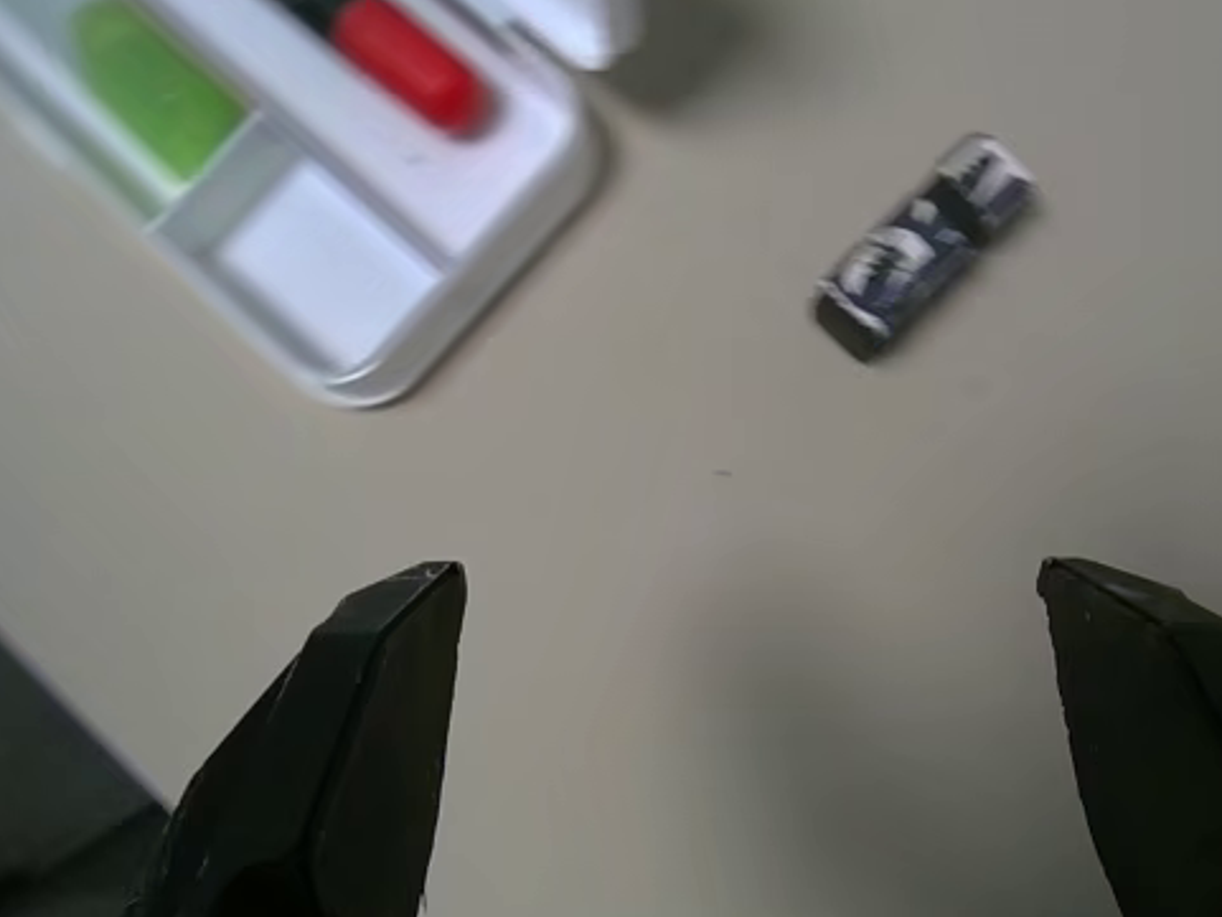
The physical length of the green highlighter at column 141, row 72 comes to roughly four centimetres.
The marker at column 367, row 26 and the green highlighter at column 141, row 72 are five centimetres apart.
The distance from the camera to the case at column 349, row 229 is twenty-two centimetres.
